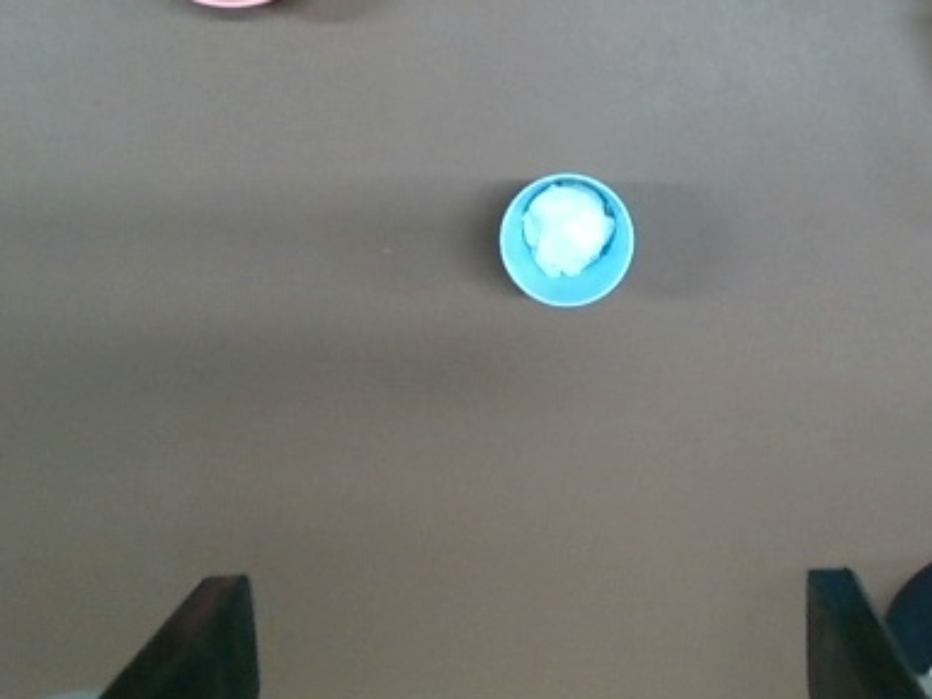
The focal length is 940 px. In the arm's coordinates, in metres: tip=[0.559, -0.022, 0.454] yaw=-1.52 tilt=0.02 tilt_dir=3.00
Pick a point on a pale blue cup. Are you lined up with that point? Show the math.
Pale blue cup: at (566, 241)
Where the gripper would land: (574, 240)
Error right in the picture ≈ -0.005 m
Error up in the picture ≈ 0.000 m
Picture right, in the arm's axes = (cos(yaw), sin(yaw)) = (cos(-1.52), sin(-1.52)) = (0.051, -0.999)
Picture up, in the arm's axes = (-sin(yaw), cos(yaw)) = (0.999, 0.051)
Move = error right × picture right + error up × picture up = -0.005 × (0.051, -0.999) + 0.000 × (0.999, 0.051) = (0.000, 0.005) m
New position = tip + move = (0.559, -0.022) + (0.000, 0.005) = (0.559, -0.017) m
Length of the move = √(0.000² + 0.005²) = 0.005 m
Lined up (within 0.02 m)? 0.005 < 0.02, so yes
